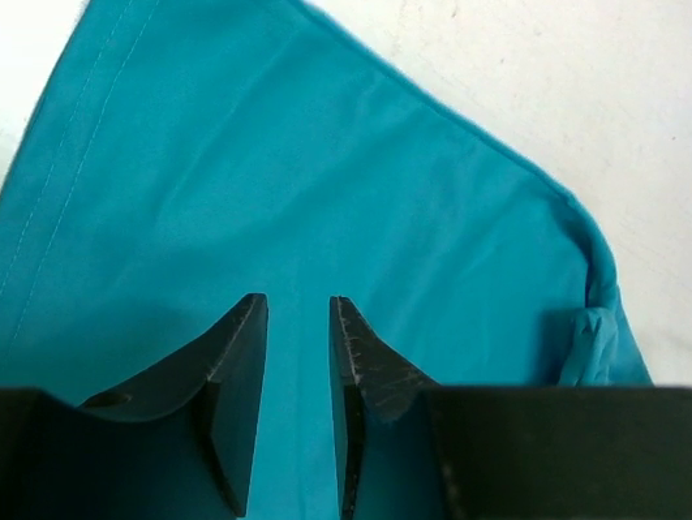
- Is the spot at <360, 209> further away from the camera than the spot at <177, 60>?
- Yes
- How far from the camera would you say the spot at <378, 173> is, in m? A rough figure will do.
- 0.24 m
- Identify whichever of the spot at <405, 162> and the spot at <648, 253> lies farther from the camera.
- The spot at <648, 253>
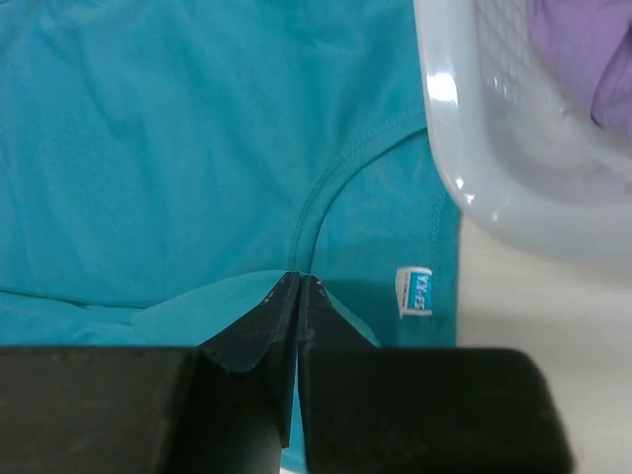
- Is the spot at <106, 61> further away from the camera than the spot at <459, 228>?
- Yes
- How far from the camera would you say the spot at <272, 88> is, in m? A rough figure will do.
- 0.25 m
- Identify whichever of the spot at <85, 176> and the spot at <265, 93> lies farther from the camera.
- The spot at <85, 176>
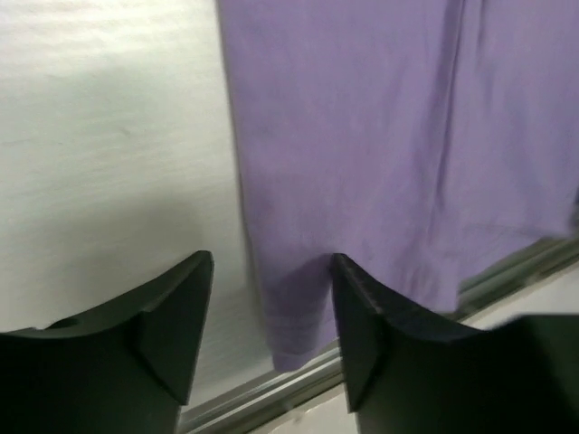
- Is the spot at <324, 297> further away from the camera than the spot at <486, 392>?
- Yes
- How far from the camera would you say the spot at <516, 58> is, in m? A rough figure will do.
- 0.19 m
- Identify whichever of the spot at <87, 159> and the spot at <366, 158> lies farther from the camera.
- The spot at <366, 158>
